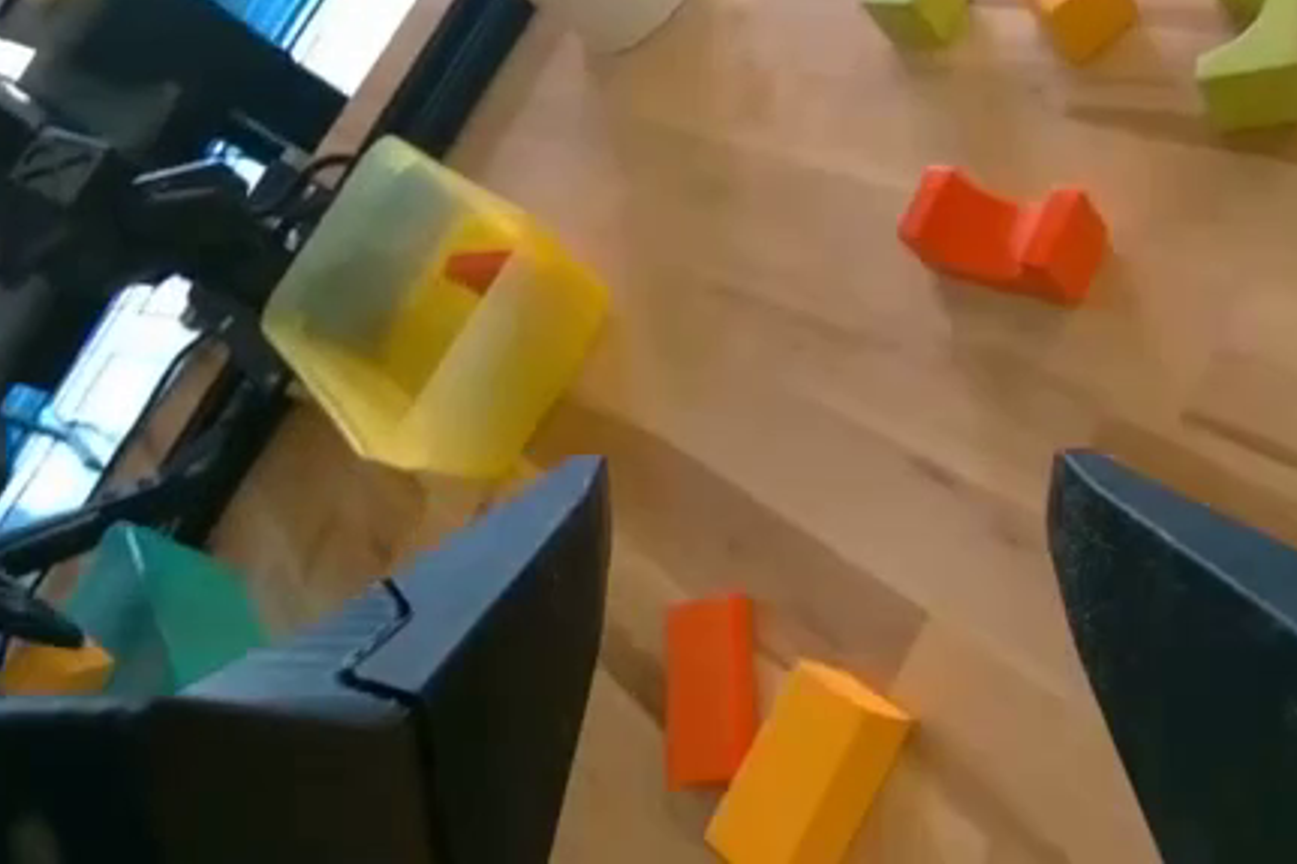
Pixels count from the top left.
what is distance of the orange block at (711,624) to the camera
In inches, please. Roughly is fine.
About 13 in
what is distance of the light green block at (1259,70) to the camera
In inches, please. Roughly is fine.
About 12 in
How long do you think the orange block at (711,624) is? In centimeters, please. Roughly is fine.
About 6 cm
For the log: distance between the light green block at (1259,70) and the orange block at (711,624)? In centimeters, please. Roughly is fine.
About 25 cm
